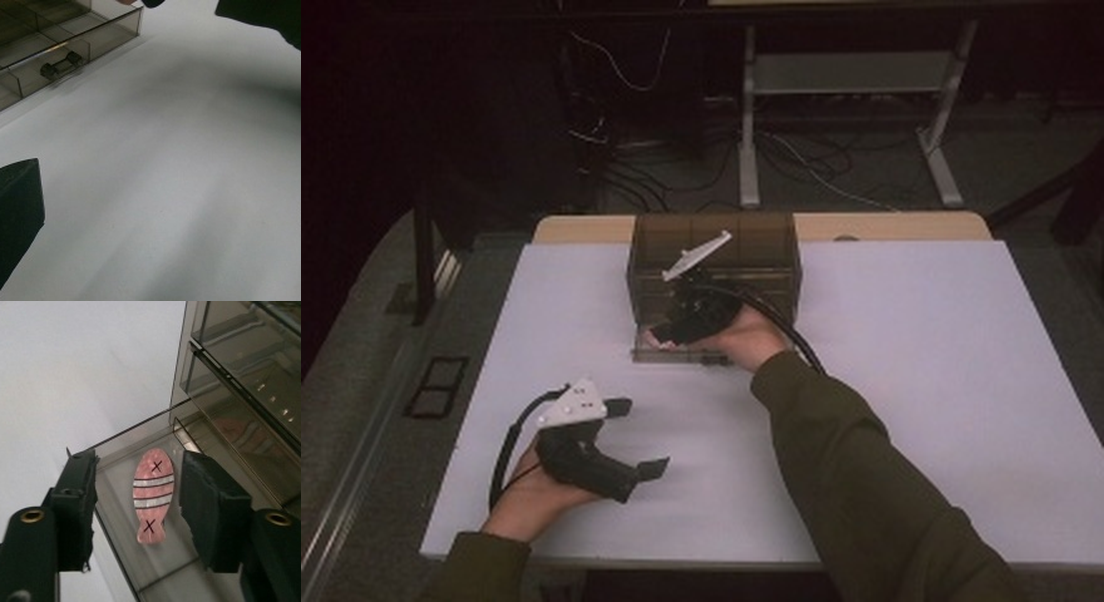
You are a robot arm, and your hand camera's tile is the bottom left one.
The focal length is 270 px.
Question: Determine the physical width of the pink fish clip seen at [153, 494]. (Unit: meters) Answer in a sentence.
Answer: A gripper closing on the pink fish clip seen at [153, 494] needs an opening of about 0.022 meters.

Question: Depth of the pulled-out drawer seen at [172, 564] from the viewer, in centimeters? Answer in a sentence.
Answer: The estimated depth of the pulled-out drawer seen at [172, 564] from the camera is 14.4 centimeters.

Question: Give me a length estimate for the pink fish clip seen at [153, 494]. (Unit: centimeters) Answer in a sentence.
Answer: The true length of the pink fish clip seen at [153, 494], not its pixel size, is 5.7 centimeters.

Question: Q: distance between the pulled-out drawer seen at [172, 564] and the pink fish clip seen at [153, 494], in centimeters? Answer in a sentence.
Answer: The segment joining the pulled-out drawer seen at [172, 564] and the pink fish clip seen at [153, 494] has a length of 3.8 centimeters.

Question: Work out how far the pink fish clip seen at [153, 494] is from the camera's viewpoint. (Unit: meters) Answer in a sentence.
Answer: From the lens, the pink fish clip seen at [153, 494] is about 0.155 meters away.

